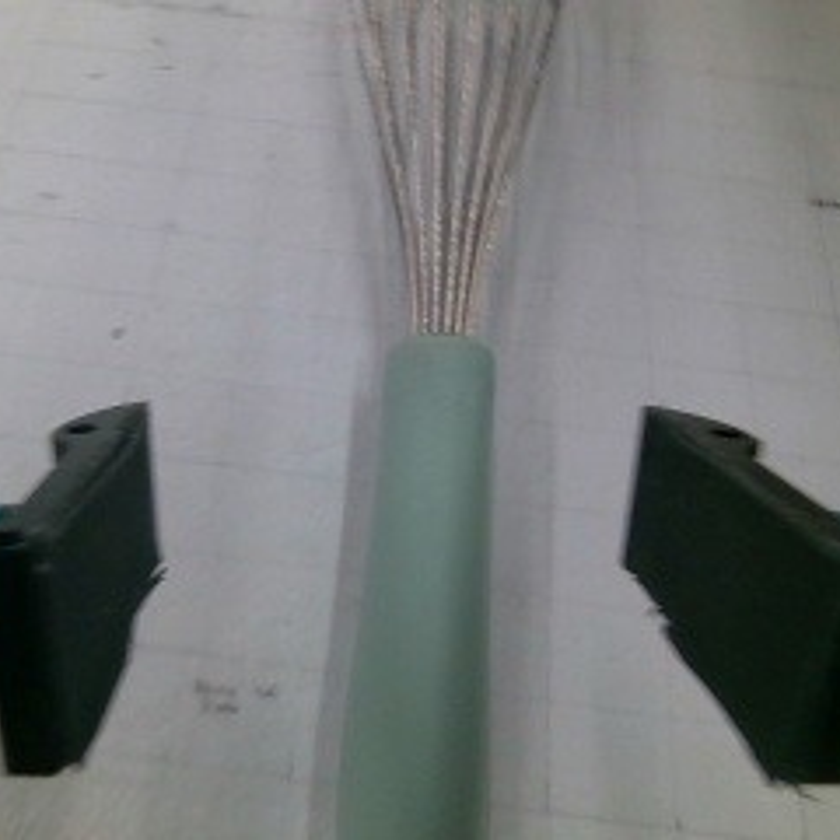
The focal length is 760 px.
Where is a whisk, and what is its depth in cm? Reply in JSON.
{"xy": [456, 54], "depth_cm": 21.9}
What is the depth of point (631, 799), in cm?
14.1
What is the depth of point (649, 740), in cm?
14.6
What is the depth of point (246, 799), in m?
0.139
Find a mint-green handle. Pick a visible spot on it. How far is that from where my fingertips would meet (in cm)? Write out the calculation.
Where the fingertips would meet: pixel (383, 470), depth ≈ 11.4 cm
Mint-green handle: pixel (414, 761), depth ≈ 12.2 cm
Ahead = object depth - fingertip depth = 12.2 - 11.4 = 0.8 cm
Right of the fingertips ≈ 0.6 cm
Down from the fingertips ≈ 4.8 cm
Straight-line distance = √(ahead² + right² + down²) = √(0.8² + 0.6² + 4.8²) = 4.9 cm
